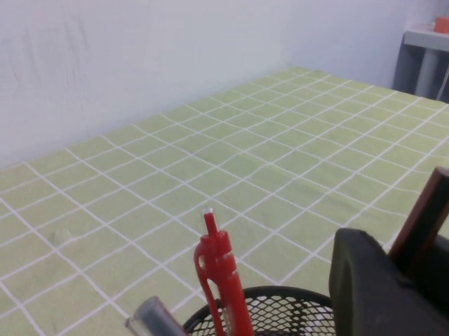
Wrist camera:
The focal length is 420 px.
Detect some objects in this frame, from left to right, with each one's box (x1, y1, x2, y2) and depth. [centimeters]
red bottle opener: [194, 209, 254, 336], 17.0 cm
grey table: [403, 24, 449, 97], 106.8 cm
orange box: [434, 17, 449, 34], 107.4 cm

